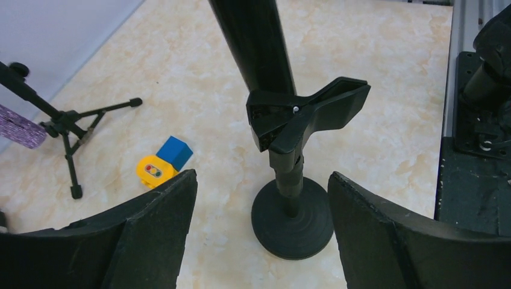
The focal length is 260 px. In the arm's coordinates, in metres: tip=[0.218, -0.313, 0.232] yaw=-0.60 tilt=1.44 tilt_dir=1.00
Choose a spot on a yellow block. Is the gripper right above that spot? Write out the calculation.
Yellow block: at (156, 171)
Going straight down, the gripper lands at: (287, 248)
Offset right in the image ≈ -0.180 m
Offset up in the image ≈ 0.105 m
Image right, in the arm's axes = (cos(yaw), sin(yaw)) = (cos(-0.60), sin(-0.60)) = (0.825, -0.565)
Image up, in the arm's axes = (-sin(yaw), cos(yaw)) = (0.565, 0.825)
Move = offset right × image right + offset up × image up = -0.180 × (0.825, -0.565) + 0.105 × (0.565, 0.825) = (-0.089, 0.188) m
Goal = tip + move = (0.218, -0.313) + (-0.089, 0.188) = (0.129, -0.125) m
Distance to move = √((-0.089)² + 0.188²) = 0.208 m
Lined up (within 0.02 m)? 0.208 ≥ 0.02, so no
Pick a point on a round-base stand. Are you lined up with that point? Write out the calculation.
Round-base stand: at (295, 237)
Going straight down, the gripper lands at: (287, 248)
Offset right in the image ≈ 0.010 m
Offset up in the image ≈ 0.013 m
Image right, in the arm's axes = (cos(yaw), sin(yaw)) = (cos(-0.60), sin(-0.60)) = (0.825, -0.565)
Image up, in the arm's axes = (-sin(yaw), cos(yaw)) = (0.565, 0.825)
Move = offset right × image right + offset up × image up = 0.010 × (0.825, -0.565) + 0.013 × (0.565, 0.825) = (0.016, 0.005) m
Goal = tip + move = (0.218, -0.313) + (0.016, 0.005) = (0.234, -0.308) m
Distance to move = √(0.016² + 0.005²) = 0.017 m
Lined up (within 0.02 m)? 0.017 < 0.02, so yes
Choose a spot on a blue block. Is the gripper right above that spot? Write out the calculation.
Blue block: at (175, 153)
Going straight down, the gripper lands at: (287, 248)
Offset right in the image ≈ -0.157 m
Offset up in the image ≈ 0.132 m
Image right, in the arm's axes = (cos(yaw), sin(yaw)) = (cos(-0.60), sin(-0.60)) = (0.825, -0.565)
Image up, in the arm's axes = (-sin(yaw), cos(yaw)) = (0.565, 0.825)
Move = offset right × image right + offset up × image up = -0.157 × (0.825, -0.565) + 0.132 × (0.565, 0.825) = (-0.055, 0.198) m
Goal = tip + move = (0.218, -0.313) + (-0.055, 0.198) = (0.163, -0.115) m
Distance to move = √((-0.055)² + 0.198²) = 0.205 m
Lined up (within 0.02 m)? 0.205 ≥ 0.02, so no
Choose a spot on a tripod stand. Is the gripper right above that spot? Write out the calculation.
Tripod stand: at (61, 126)
Going straight down, the gripper lands at: (287, 248)
Offset right in the image ≈ -0.336 m
Offset up in the image ≈ 0.174 m
Image right, in the arm's axes = (cos(yaw), sin(yaw)) = (cos(-0.60), sin(-0.60)) = (0.825, -0.565)
Image up, in the arm's axes = (-sin(yaw), cos(yaw)) = (0.565, 0.825)
Move = offset right × image right + offset up × image up = -0.336 × (0.825, -0.565) + 0.174 × (0.565, 0.825) = (-0.179, 0.333) m
Goal = tip + move = (0.218, -0.313) + (-0.179, 0.333) = (0.039, 0.020) m
Distance to move = √((-0.179)² + 0.333²) = 0.378 m
Lined up (within 0.02 m)? 0.378 ≥ 0.02, so no
